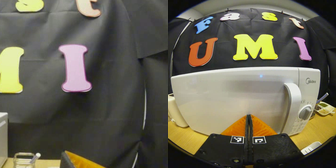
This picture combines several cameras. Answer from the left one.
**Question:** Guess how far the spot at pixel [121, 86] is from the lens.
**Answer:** Approx. 36 in

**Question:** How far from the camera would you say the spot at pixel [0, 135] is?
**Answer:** Approx. 19 in

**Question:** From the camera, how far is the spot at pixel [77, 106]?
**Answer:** Approx. 32 in

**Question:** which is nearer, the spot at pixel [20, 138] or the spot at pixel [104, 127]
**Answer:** The spot at pixel [20, 138]

